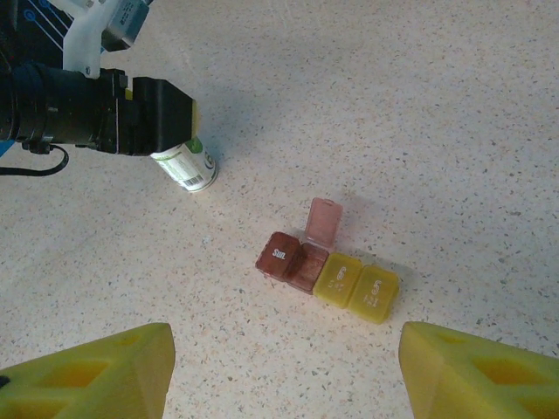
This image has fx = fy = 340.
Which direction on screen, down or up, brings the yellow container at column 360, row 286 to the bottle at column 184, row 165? up
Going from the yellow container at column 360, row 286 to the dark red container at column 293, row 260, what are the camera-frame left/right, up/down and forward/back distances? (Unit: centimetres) left 5.1, up 1.6, forward 3.1
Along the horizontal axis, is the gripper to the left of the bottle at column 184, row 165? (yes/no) no
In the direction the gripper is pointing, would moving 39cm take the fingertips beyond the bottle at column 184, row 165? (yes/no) yes
